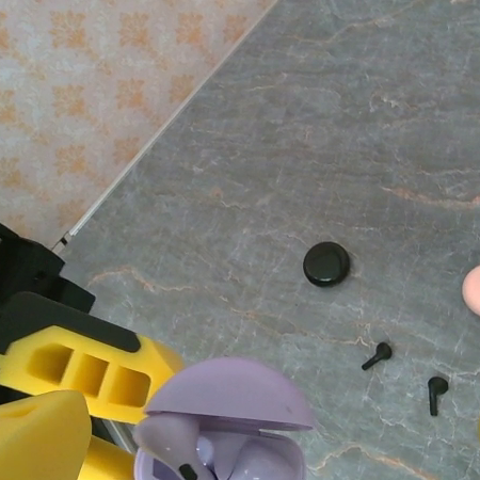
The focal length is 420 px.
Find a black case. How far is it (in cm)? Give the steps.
Pixel: (326, 264)
Edges: (303, 264), (350, 264)
Apparent size = 350 - 303 = 47 px
Real size ≈ 4.8 cm
Distance from the camera = focal length * real size / apparent size = 420 * 4.8 / 47 = 42.9 cm
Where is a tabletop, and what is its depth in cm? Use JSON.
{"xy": [449, 128], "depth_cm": 45.4}
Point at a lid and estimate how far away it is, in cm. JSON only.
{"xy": [230, 389], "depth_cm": 11.0}
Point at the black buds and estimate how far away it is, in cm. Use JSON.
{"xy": [380, 355], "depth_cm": 38.0}
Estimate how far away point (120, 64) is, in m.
0.635
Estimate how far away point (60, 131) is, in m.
0.627
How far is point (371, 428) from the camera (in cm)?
36.7
